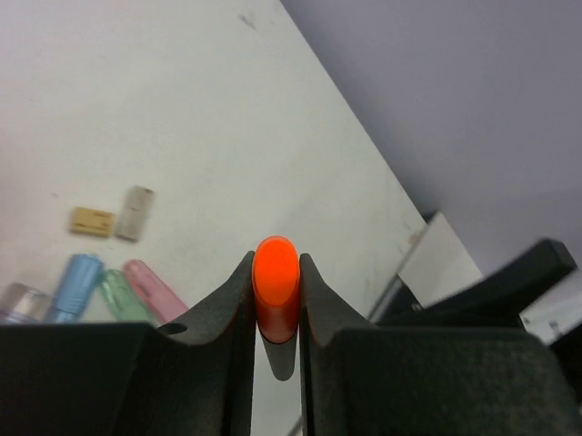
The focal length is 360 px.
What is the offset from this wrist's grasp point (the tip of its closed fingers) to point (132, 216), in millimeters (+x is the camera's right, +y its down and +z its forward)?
(-149, -28, 189)

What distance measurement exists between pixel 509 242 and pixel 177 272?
21.82 inches

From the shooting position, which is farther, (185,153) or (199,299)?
(185,153)

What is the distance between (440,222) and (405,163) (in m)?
0.127

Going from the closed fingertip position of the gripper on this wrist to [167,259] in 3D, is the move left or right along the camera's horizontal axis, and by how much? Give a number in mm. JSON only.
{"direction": "left", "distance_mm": 121}

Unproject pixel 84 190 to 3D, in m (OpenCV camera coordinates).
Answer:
(-0.199, -0.028, 0.328)

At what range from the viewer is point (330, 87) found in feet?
1.948

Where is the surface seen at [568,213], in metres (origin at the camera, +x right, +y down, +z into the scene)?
(0.416, -0.012, 0.535)

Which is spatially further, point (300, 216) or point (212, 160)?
point (300, 216)

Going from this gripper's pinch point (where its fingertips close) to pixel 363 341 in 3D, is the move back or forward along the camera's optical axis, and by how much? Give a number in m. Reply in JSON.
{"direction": "back", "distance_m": 0.110}

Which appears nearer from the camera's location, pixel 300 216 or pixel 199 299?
pixel 199 299

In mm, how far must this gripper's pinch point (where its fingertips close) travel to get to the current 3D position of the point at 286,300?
36

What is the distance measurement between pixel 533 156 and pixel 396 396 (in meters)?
0.611

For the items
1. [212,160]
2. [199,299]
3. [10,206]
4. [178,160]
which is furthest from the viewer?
[212,160]

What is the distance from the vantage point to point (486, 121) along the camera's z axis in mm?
535

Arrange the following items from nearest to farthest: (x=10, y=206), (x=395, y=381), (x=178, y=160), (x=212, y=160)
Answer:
1. (x=395, y=381)
2. (x=10, y=206)
3. (x=178, y=160)
4. (x=212, y=160)

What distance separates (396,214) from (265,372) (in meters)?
0.346

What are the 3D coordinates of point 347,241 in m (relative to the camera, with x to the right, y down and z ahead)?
(0.074, 0.029, 0.513)

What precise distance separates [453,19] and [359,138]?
212 millimetres

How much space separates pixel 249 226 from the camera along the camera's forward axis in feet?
1.388

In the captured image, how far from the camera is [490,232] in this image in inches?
24.51

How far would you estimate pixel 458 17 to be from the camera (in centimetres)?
48.8

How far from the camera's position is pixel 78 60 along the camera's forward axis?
1.182 feet

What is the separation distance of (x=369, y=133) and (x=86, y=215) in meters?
0.497

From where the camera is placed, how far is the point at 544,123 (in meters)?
0.494

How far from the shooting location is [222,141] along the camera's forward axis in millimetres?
435

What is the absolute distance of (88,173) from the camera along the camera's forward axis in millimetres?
335
